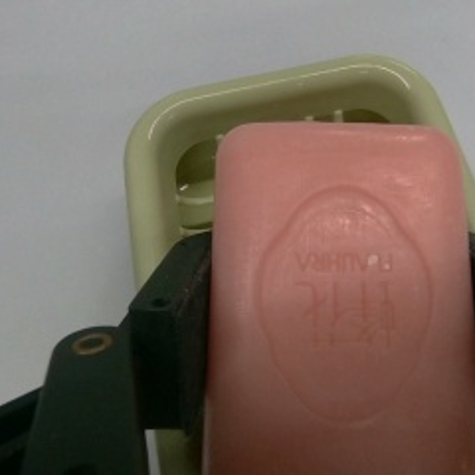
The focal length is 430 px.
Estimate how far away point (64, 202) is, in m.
0.140
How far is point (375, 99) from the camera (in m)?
0.120
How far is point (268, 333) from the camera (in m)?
0.072
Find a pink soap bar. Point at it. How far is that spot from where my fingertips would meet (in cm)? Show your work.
Where the fingertips would meet: pixel (325, 266), depth ≈ 11.4 cm
Pink soap bar: pixel (345, 392), depth ≈ 6.9 cm
Ahead = object depth - fingertip depth = 6.9 - 11.4 = -4.5 cm
Right of the fingertips ≈ 0.0 cm
Down from the fingertips ≈ 1.8 cm
Total distance = √(ahead² + right² + down²) = √((-4.5)² + 0.0² + 1.8²) = 4.8 cm
